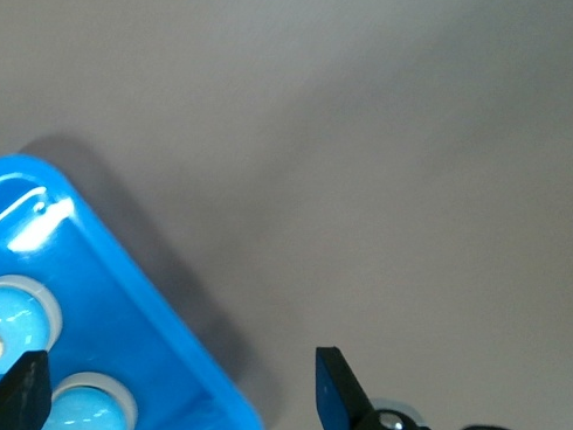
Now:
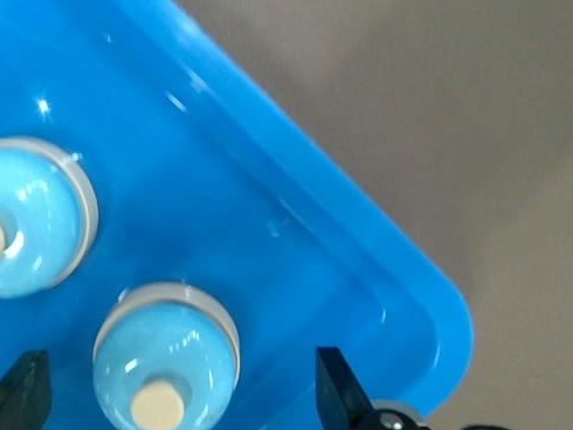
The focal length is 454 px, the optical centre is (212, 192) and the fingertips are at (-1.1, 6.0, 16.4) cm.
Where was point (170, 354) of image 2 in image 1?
[86, 421]
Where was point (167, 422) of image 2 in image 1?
out of view
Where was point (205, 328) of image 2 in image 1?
[110, 407]
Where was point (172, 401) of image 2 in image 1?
out of view
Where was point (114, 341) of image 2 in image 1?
[58, 405]
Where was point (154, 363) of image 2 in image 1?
[76, 426]
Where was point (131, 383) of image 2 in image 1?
out of view
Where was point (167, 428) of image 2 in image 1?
out of view
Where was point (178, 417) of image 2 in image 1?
out of view
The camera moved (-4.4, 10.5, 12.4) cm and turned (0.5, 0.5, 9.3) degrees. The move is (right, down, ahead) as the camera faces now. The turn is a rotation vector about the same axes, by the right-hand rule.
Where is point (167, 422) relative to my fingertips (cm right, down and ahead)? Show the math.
Same point in image 1: out of view, so can't triangulate
Depth by eye: about 16.6 cm
Right of the camera = (x - centre x) * depth / focal length = (167 - 212) * 16.6 / 454 = -1.6 cm
Down from the camera = (y - centre y) * depth / focal length = (422 - 192) * 16.6 / 454 = 8.4 cm
Offset = (right, down, depth) - fingertips = (-1.6, 8.4, 16.6) - (-1.1, 6.0, 16.4) = (-0.5, 2.4, 0.2) cm
Between the fingers? no
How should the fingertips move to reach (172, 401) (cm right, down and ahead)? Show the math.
Same point in image 1: out of view, so can't triangulate
Depth by eye: about 16.4 cm
Right of the camera = (x - centre x) * depth / focal length = (172 - 212) * 16.4 / 454 = -1.4 cm
Down from the camera = (y - centre y) * depth / focal length = (401 - 192) * 16.4 / 454 = 7.5 cm
Offset = (right, down, depth) - fingertips = (-1.4, 7.5, 16.4) - (-1.1, 6.0, 16.4) = (-0.3, 1.5, 0.0) cm
Between the fingers? maybe
